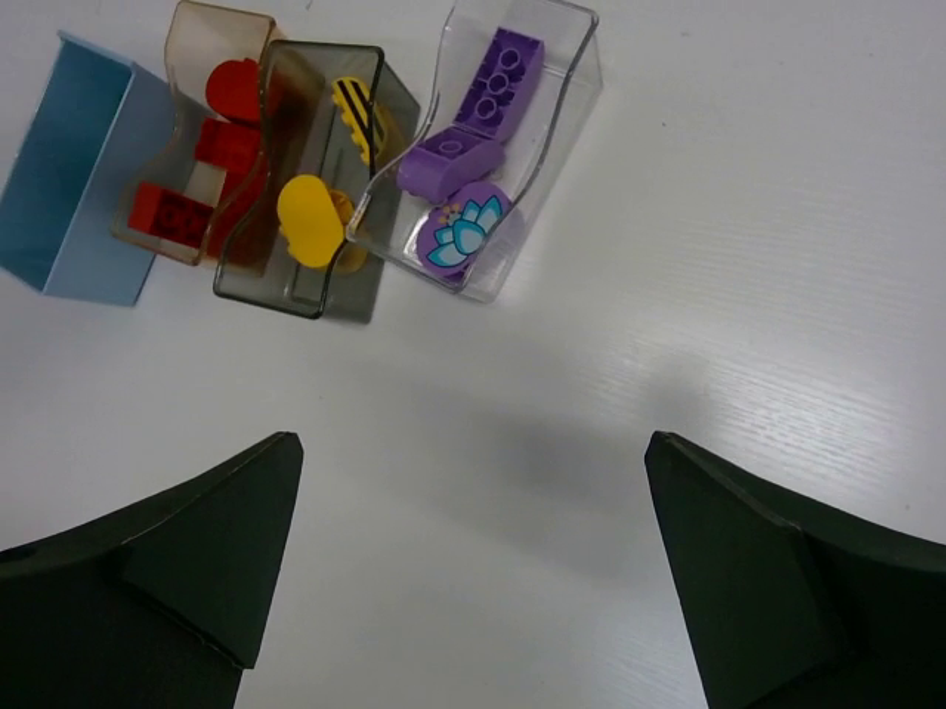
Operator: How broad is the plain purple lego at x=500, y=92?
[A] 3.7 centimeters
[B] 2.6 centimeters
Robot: A
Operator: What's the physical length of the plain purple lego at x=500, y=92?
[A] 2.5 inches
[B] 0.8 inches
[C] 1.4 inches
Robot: A
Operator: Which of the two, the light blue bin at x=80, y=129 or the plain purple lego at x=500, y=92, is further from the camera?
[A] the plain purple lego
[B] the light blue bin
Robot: B
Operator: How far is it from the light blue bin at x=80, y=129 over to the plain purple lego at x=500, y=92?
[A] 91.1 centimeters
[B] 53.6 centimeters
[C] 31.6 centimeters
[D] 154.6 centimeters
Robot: C
